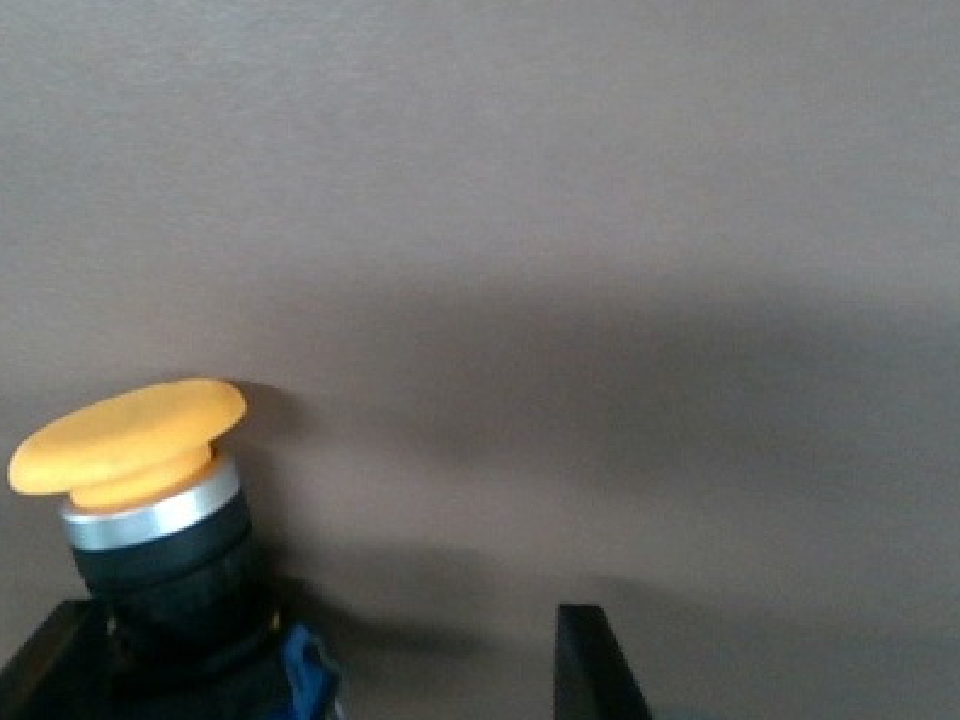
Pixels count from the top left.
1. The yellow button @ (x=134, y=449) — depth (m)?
0.149 m.
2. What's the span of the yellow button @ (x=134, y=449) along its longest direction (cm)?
3.9 cm.
